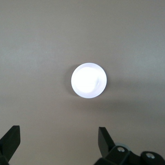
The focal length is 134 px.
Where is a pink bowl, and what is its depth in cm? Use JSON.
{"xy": [89, 80], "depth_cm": 48.7}
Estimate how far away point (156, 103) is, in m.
0.49
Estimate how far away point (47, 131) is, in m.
0.52
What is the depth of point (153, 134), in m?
0.50
